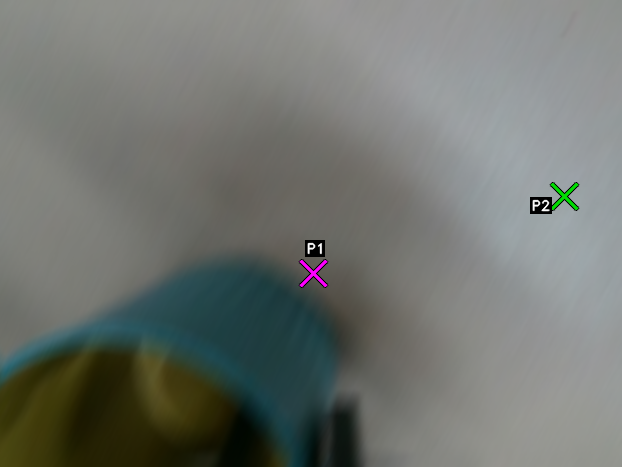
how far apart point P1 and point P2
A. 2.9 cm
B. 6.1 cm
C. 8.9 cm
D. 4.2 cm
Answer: C
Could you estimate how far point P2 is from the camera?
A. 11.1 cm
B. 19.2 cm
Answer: B
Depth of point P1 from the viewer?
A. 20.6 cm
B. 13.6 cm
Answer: A
